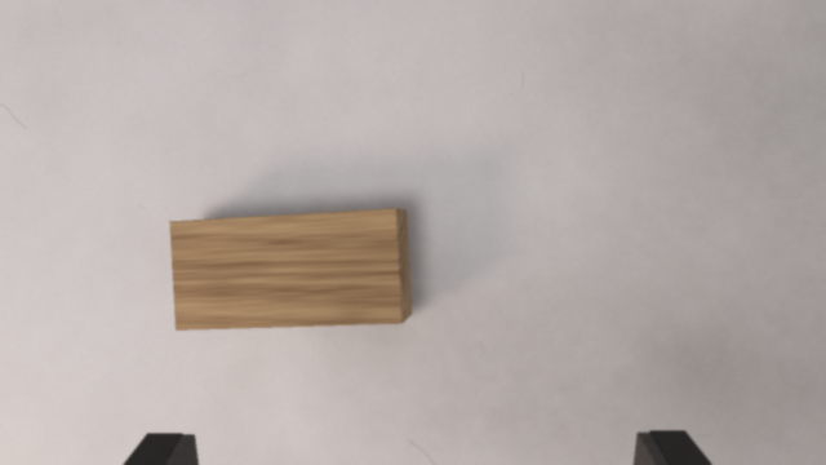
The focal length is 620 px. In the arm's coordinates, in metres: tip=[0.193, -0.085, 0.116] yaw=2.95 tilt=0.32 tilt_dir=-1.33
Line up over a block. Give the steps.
Block: pixel (292, 270)
Going straight down, the gripper lands at: (447, 373)
Offset right in the picture ≈ -0.039 m
Offset up in the picture ≈ 0.030 m
Picture right, in the arm's axes = (cos(yaw), sin(yaw)) = (cos(2.95), sin(2.95)) = (-0.982, 0.190)
Picture up, in the arm's axes = (-sin(yaw), cos(yaw)) = (-0.190, -0.982)
Move = offset right × picture right + offset up × picture up = -0.039 × (-0.982, 0.190) + 0.030 × (-0.190, -0.982) = (0.033, -0.037) m
Target = tip + move = (0.193, -0.085) + (0.033, -0.037) = (0.226, -0.122) m
Length of the move = √(0.033² + (-0.037)²) = 0.050 m
Lined up already (within 0.02 m)? 0.050 ≥ 0.02, so no
